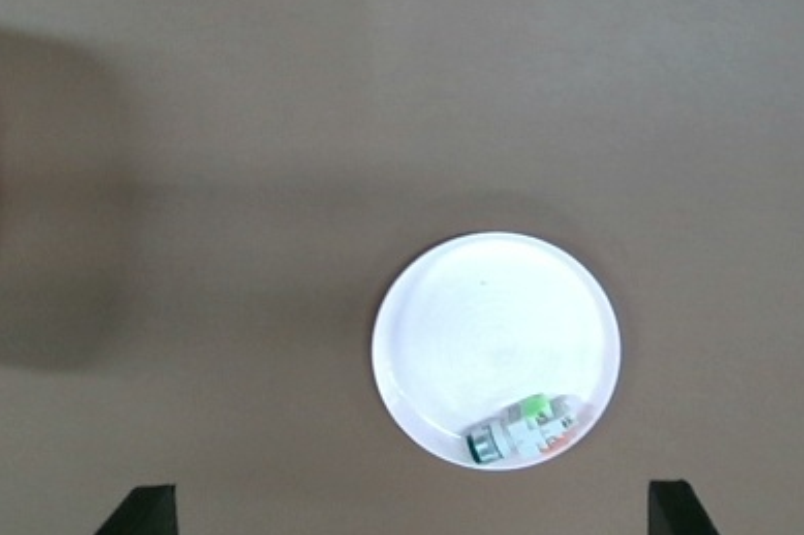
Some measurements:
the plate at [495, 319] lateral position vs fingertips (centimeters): 3.7 right
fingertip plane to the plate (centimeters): 44.0
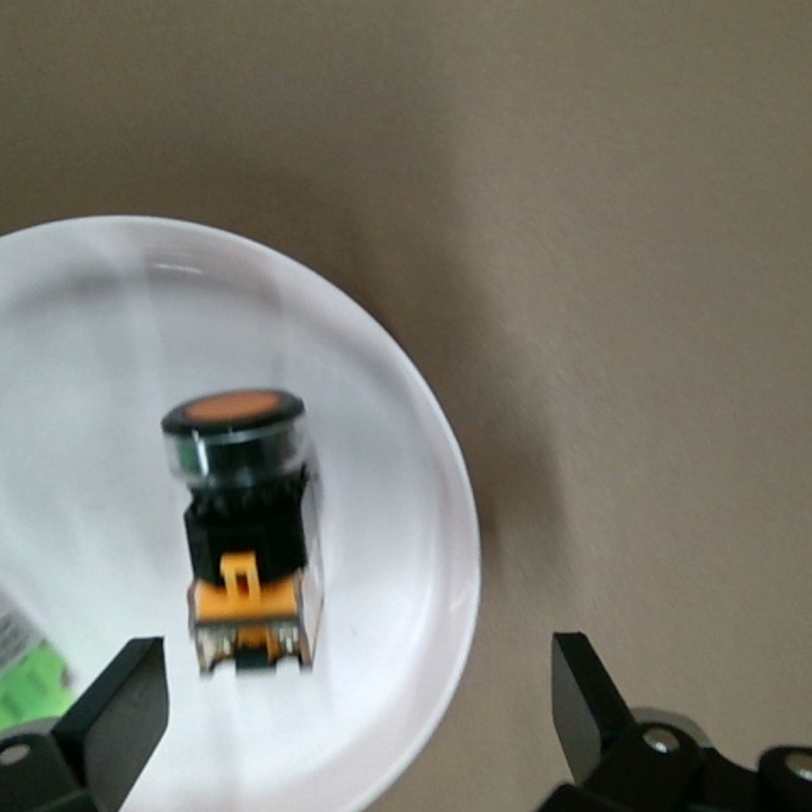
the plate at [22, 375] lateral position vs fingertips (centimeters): 9.7 left
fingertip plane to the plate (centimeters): 3.1
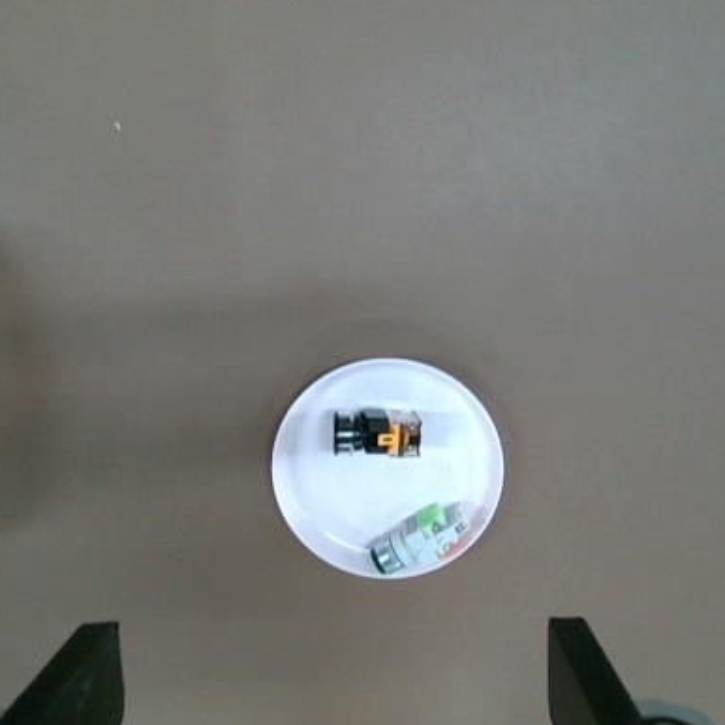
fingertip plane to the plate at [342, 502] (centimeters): 43.0
